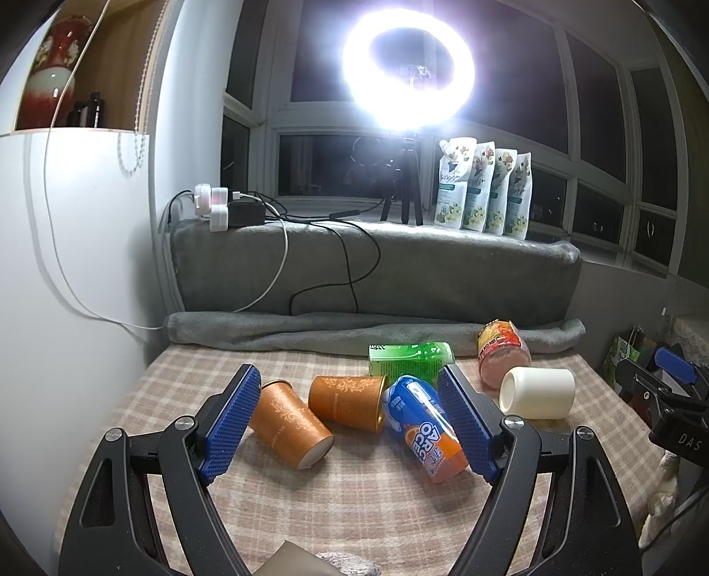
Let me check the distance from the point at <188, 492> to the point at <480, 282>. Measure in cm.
~49.4 cm
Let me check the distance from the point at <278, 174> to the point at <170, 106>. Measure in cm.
~77.0 cm
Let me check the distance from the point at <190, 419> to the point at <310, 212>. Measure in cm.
~111.0 cm
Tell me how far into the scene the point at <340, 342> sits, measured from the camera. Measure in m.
Maybe 0.432 m.
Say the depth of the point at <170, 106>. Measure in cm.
36.4 cm.
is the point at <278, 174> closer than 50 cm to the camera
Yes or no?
No.
